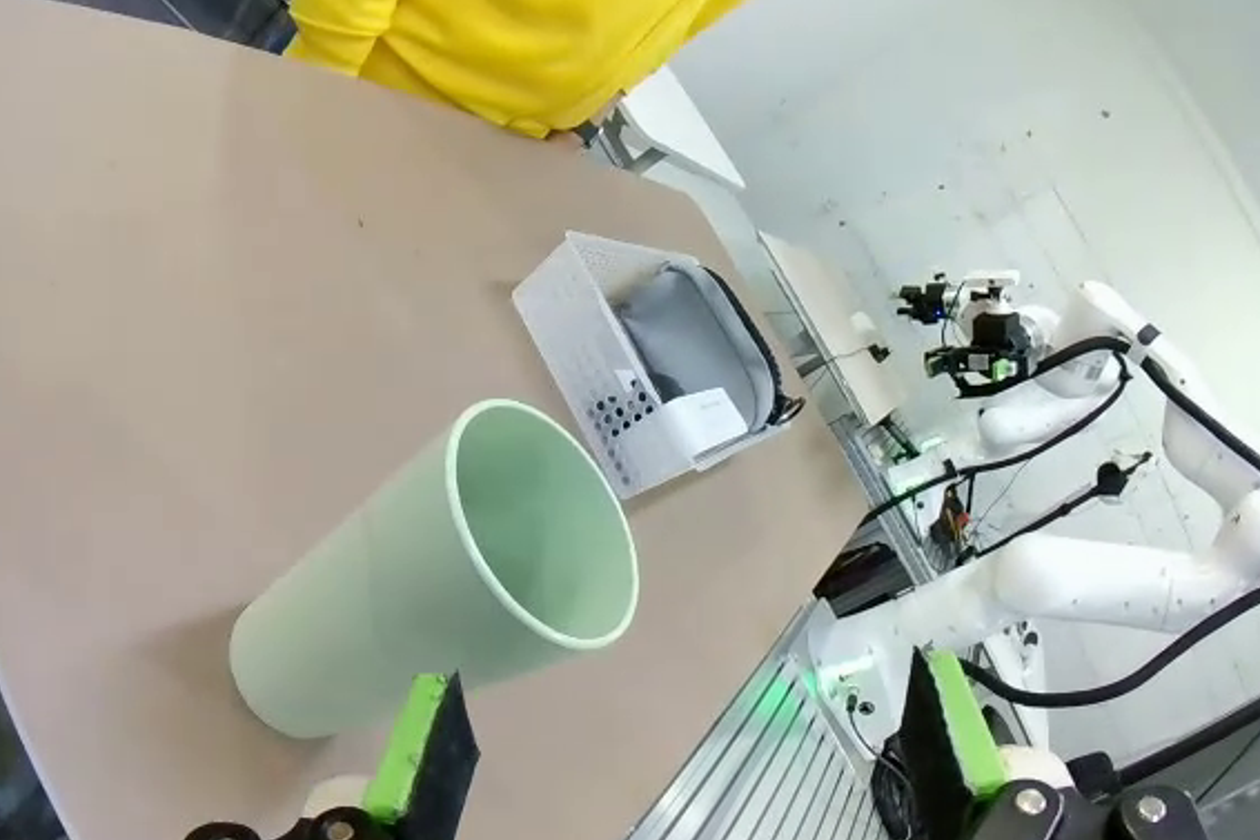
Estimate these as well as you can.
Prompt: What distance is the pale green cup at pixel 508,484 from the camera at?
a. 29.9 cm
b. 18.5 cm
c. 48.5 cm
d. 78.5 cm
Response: a

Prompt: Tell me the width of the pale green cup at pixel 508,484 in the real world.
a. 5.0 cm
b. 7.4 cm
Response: b

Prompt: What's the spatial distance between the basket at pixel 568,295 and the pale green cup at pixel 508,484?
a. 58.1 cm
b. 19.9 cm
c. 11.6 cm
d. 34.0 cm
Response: d

